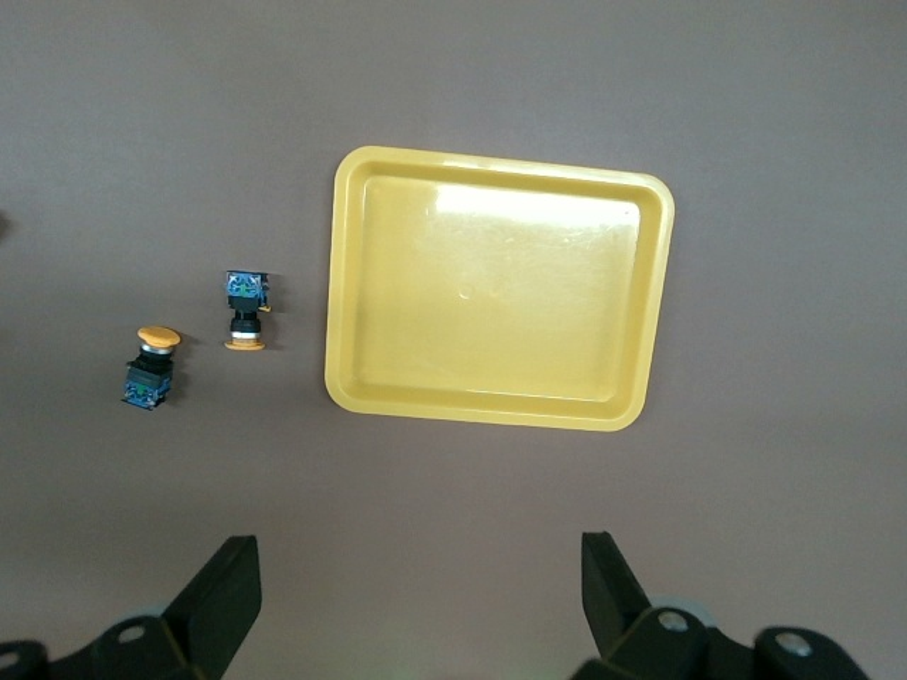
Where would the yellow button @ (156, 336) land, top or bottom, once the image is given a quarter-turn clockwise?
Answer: top
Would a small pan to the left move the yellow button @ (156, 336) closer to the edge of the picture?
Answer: no
